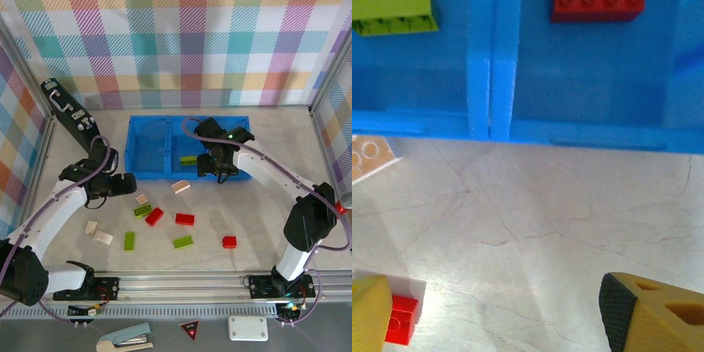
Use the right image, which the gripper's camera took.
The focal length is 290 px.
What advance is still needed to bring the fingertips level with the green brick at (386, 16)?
I'd say 16.1 cm.
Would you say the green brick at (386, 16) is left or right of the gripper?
Left, that's it.
